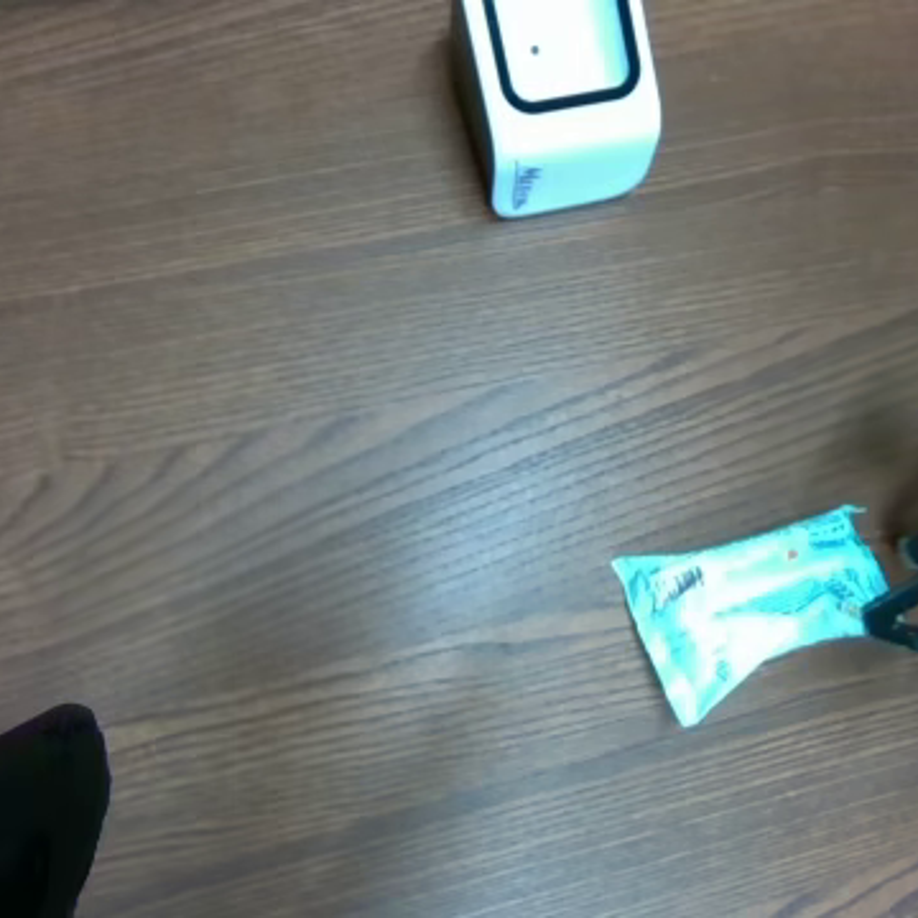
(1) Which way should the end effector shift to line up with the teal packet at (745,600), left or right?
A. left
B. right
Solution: B.
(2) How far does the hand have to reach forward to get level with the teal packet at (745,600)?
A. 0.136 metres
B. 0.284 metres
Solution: B.
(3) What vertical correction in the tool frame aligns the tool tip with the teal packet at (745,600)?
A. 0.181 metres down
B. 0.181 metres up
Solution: A.
